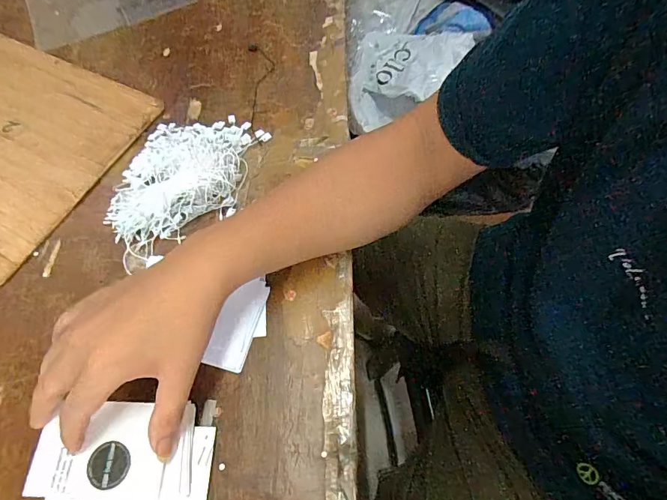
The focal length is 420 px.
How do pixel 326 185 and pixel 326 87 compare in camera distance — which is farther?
pixel 326 87

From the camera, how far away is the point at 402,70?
88.1cm

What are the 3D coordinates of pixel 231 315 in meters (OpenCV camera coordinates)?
(-0.084, 0.054, 0.339)

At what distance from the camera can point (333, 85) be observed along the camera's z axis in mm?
461

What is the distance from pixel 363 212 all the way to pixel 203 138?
19.8cm

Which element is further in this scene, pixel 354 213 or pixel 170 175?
pixel 170 175

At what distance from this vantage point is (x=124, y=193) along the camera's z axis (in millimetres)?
396

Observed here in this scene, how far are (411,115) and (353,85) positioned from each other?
57.4cm

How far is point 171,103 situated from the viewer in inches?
18.03

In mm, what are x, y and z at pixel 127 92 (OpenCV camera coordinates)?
(-227, -173, 469)

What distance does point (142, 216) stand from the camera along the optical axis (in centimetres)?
37.7

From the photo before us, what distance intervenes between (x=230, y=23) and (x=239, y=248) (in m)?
0.355

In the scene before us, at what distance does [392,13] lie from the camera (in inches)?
42.65

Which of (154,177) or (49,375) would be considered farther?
(154,177)

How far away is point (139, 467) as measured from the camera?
0.906ft

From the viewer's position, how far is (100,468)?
273mm

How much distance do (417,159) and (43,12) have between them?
1.761ft

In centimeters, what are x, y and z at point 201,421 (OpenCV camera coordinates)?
(-9.8, 12.7, 30.5)

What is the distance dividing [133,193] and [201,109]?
12.8cm

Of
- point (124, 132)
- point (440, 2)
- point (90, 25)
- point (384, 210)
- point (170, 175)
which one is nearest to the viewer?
point (384, 210)

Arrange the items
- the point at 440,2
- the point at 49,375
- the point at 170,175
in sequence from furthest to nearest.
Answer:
the point at 440,2
the point at 170,175
the point at 49,375

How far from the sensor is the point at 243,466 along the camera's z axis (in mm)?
290

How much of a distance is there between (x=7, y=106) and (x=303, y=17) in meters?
0.348
